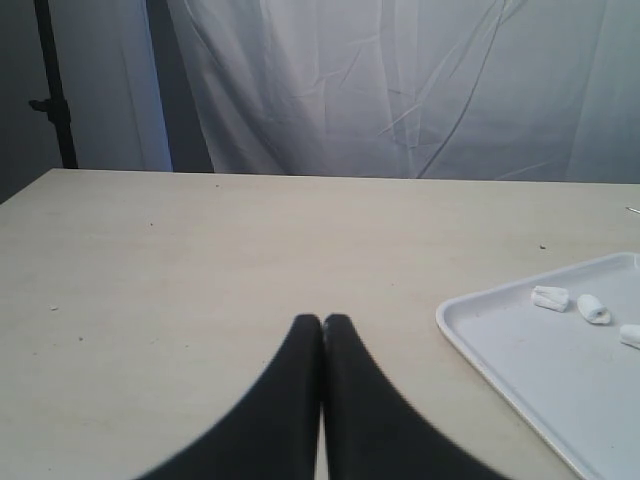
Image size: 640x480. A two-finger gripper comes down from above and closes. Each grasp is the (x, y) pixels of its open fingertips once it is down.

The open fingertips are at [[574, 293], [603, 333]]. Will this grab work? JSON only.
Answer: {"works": true}

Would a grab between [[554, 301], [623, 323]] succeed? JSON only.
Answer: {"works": false, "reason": "blocked"}

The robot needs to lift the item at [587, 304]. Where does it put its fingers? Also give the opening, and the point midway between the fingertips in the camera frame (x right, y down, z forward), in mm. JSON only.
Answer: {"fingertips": [[573, 287], [612, 341]], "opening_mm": 72, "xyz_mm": [233, 81, 424]}

